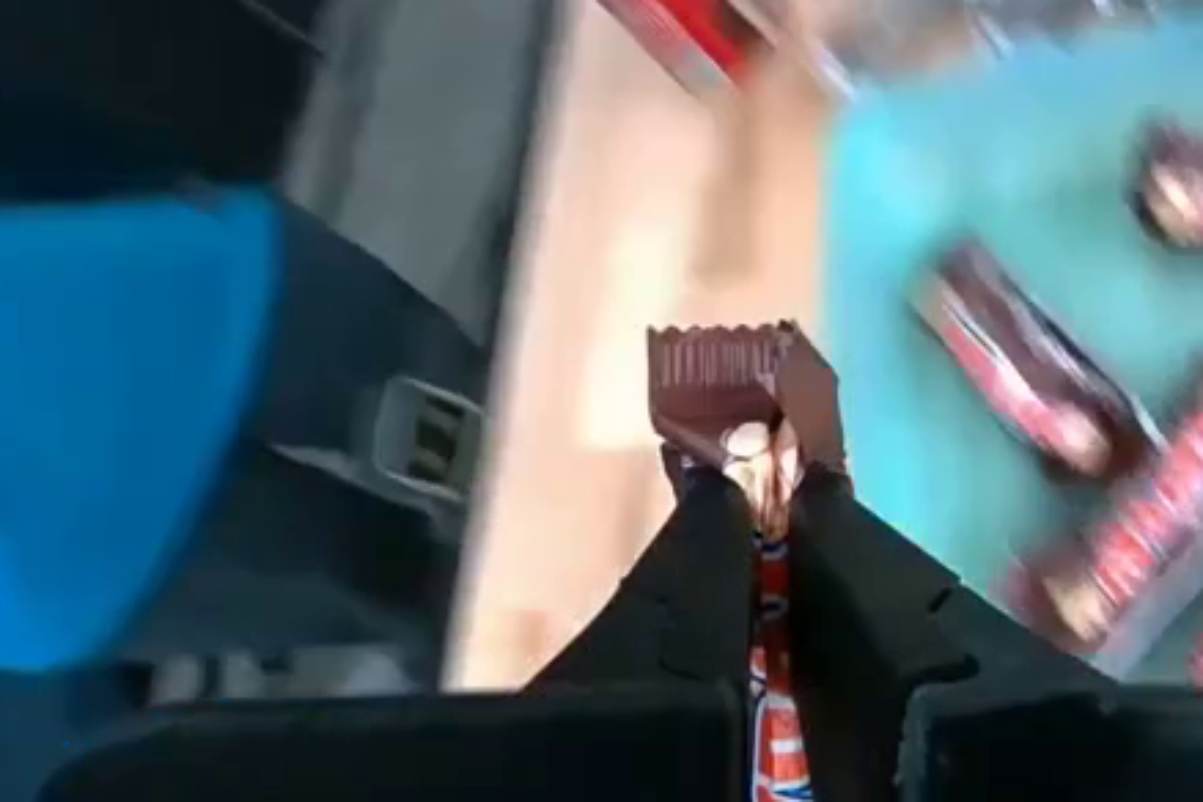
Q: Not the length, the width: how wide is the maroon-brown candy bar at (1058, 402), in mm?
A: approximately 32 millimetres
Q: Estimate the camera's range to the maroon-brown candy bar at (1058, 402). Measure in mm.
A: approximately 266 millimetres
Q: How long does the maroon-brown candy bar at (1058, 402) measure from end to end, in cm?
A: approximately 8.6 centimetres
